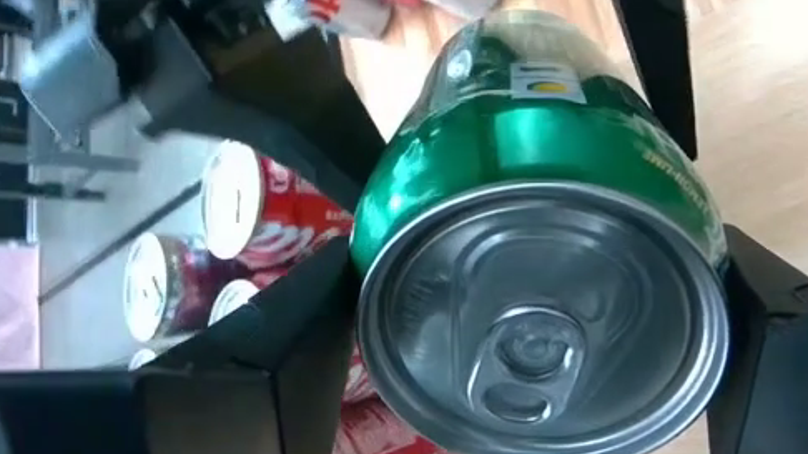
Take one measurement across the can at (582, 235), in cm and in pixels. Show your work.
True span: about 5.7 cm
Edge pixels: (349, 244), (723, 231)
Apparent span = sqrt((723 - 349)^2 + (244 - 231)^2) = 374 px
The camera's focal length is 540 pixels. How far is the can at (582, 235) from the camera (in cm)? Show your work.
Depth = focal length * true span / apparent span = 540 * 5.7 / 374 = 8.2 cm
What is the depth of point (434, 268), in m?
0.080
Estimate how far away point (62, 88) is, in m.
0.121
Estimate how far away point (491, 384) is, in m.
0.083
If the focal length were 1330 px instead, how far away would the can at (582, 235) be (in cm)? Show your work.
Depth = focal length * true span / apparent span = 1330 * 5.7 / 374 = 20.3 cm
